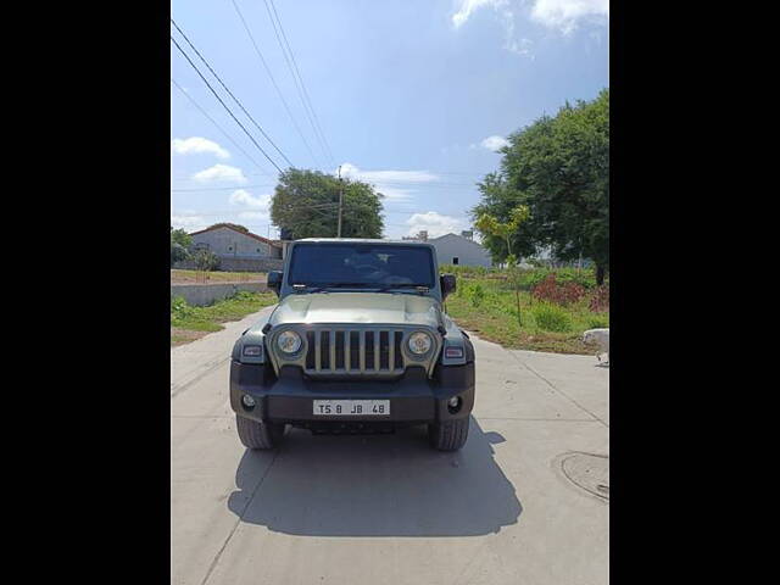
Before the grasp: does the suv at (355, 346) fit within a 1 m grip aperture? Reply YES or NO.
NO
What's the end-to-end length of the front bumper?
close to 1.75 m
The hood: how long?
About 1.31 m, I think.
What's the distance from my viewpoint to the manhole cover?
I'd estimate 4.38 m.
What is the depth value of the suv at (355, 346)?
I'd estimate 4.09 m.
